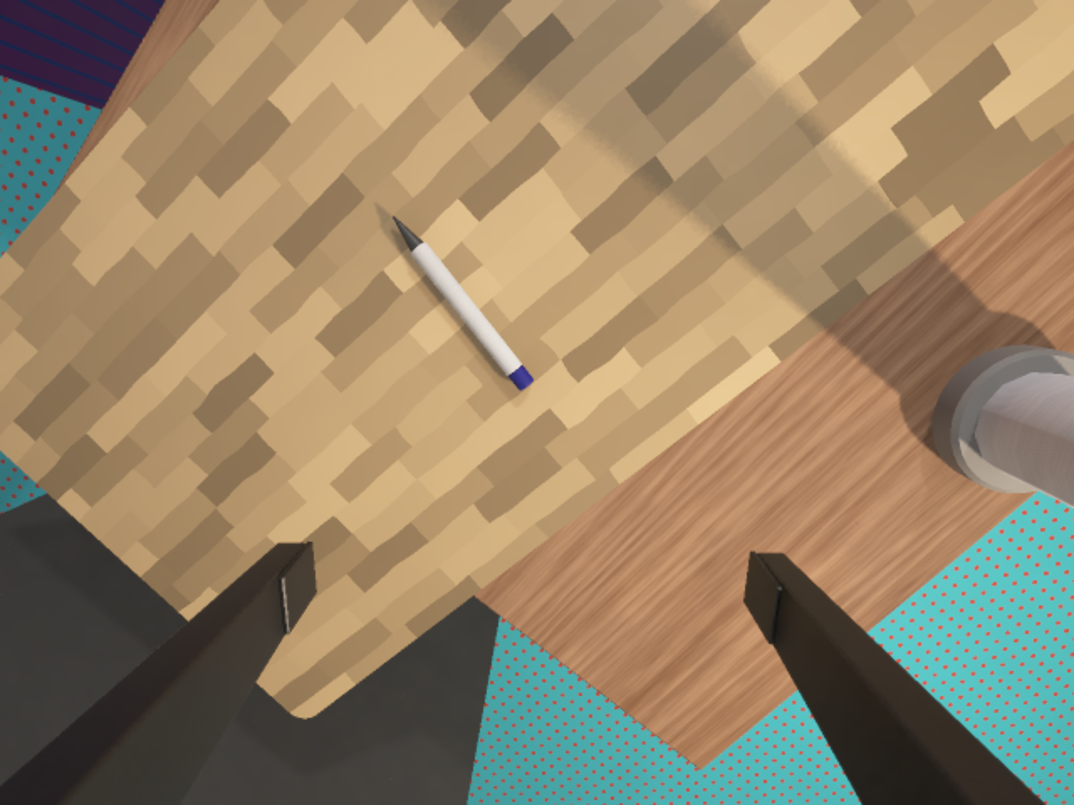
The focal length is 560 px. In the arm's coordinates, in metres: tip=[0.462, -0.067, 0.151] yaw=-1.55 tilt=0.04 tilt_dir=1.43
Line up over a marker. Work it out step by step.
Marker: pixel (465, 307)
Where the gripper would land: (550, 376)
Gap right in the picture ≈ -0.052 m
Gap up in the picture ≈ 0.043 m
Picture right, in the arm's axes = (cos(yaw), sin(yaw)) = (cos(-1.55), sin(-1.55)) = (0.021, -1.000)
Picture up, in the arm's axes = (-sin(yaw), cos(yaw)) = (1.000, 0.021)
Move = gap right · picture right + gap up · picture up = -0.052 · (0.021, -1.000) + 0.043 · (1.000, 0.021) = (0.042, 0.053) m
Target = tip + move = (0.462, -0.067) + (0.042, 0.053) = (0.504, -0.014) m
Distance to move = √(0.042² + 0.053²) = 0.068 m
Lined up to begin with (within 0.02 m)? 0.068 ≥ 0.02, so no
